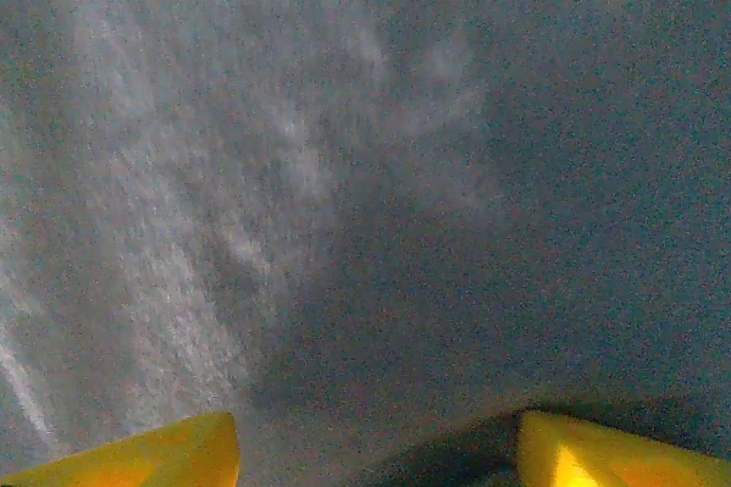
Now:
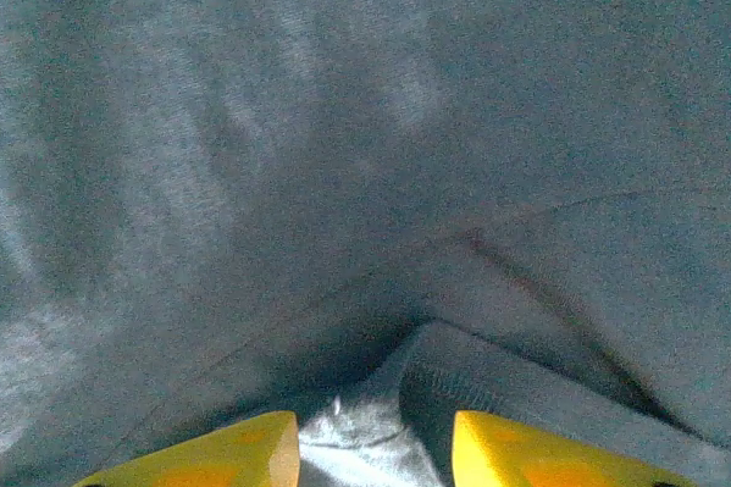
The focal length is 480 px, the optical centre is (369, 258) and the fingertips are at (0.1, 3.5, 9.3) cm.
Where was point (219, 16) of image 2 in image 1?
[205, 135]
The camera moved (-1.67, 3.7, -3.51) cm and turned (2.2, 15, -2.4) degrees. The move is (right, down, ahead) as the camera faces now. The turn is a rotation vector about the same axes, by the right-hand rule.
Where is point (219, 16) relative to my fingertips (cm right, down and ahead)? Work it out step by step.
In image 1: (205, 135)
Lens distortion: small
With the camera's turn undone = (205, 135) rotated by (-2.2, -15, 2.4) degrees = (56, 129)
Shift in x = 56 - 219 = -163 px
Pixels from centre = 56 - 369 = -313 px
Depth = (focal length · move right - pixels from centre · move ahead) / shift = (480 · (-1.67) - (-313) · (-3.51)) / (-163) = (-801.6 - 1098.63) / (-163) = -1900.23 / (-163) = 11.7 cm
Right of the camera = (x - centre x) · depth / focal length = (219 - 369) · 11.7 / 480 = -3.7 cm
Down from the camera = (y - centre y) · depth / focal length = (16 - 258) · 11.7 / 480 = -5.9 cm
From the fingertips = (right, down, depth) - fingertips = (-3.7, -5.9, 11.7) - (0.1, 3.5, 9.3) = (-3.8, -9.4, 2.4) cm
Would closing now pinch that exact spot? no
